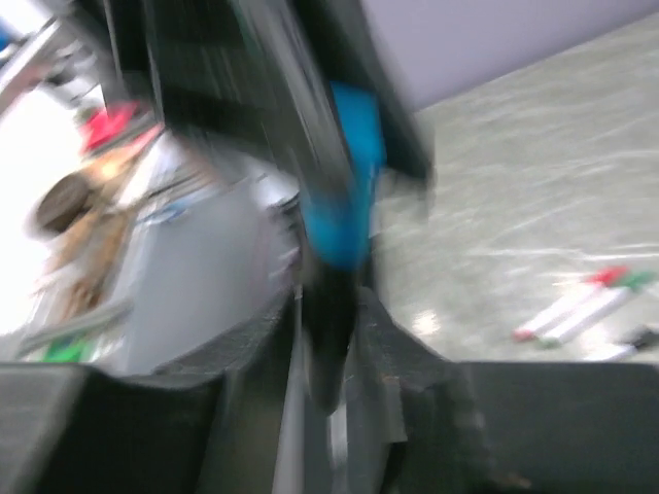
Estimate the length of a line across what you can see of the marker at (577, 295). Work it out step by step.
Real size ≈ 13.1 cm
Edge pixels: (516, 339), (620, 266)
Size in pixels = √((620 - 516)² + (339 - 266)²) = 127 px
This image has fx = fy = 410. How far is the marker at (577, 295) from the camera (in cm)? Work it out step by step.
Distance = focal length × real size / size in pixels = 410 × 13.1 / 127 = 42.3 cm
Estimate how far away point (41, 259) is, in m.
2.029
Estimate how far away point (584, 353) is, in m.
0.393
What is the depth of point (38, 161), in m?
2.075
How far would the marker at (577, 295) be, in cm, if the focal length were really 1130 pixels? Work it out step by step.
Distance = focal length × real size / size in pixels = 1130 × 13.1 / 127 = 116.6 cm
